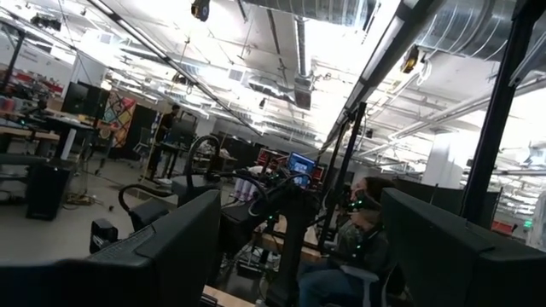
depth of point [108, 43]
[A] 1.8 m [B] 5.4 m [C] 3.1 m [D] 9.5 m
B
Depth check: which is nearer the camera, point [205, 59] or point [230, 223]?
[A] point [205, 59] [B] point [230, 223]
B
Can you tell how far point [477, 20] is from the camera?
[A] 0.6 m [B] 2.0 m [C] 0.9 m [D] 1.4 m
B
I wonder if point [484, 45] is further away from the camera than point [337, 76].
[A] No [B] Yes
A
